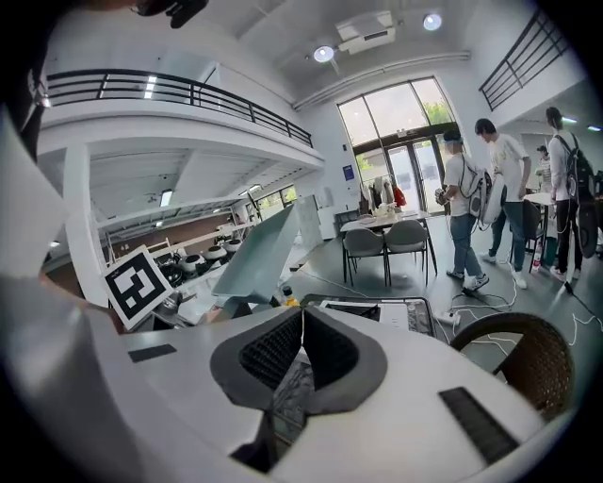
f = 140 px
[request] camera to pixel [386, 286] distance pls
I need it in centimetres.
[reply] 158.4
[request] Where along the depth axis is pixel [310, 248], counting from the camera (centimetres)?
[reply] 496.9
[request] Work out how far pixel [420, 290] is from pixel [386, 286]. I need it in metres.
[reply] 0.409
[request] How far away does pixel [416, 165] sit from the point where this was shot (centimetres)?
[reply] 334.6
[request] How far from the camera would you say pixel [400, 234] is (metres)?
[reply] 1.305
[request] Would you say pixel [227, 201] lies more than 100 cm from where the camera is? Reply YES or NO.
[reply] YES
